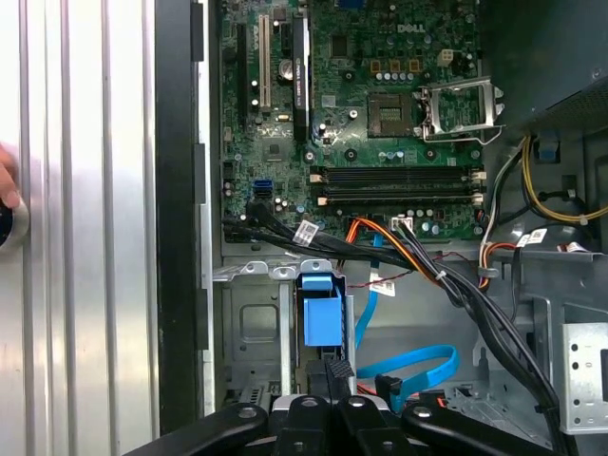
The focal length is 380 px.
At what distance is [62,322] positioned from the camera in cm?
36.0

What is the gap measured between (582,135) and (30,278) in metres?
0.540

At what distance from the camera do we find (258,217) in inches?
12.08

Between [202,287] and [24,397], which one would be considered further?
[24,397]

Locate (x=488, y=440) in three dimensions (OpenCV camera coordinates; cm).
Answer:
(4.8, 5.3, 9.6)

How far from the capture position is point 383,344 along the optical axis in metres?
0.365

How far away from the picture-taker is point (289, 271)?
20.7 cm

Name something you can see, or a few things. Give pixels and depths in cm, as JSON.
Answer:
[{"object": "disk", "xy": [319, 313], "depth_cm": 20.8}]

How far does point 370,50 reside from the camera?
0.355 m

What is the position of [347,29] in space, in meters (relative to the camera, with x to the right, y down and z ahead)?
(0.043, -0.192, 0.356)

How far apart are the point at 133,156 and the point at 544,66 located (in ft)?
1.176

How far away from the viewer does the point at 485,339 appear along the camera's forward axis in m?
0.256

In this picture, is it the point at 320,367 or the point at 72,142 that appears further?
the point at 72,142

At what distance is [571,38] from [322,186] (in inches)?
8.07

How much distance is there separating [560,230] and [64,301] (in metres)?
0.483

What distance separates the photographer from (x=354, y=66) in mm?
355

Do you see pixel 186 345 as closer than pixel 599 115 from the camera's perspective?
Yes

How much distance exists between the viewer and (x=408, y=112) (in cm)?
35.2
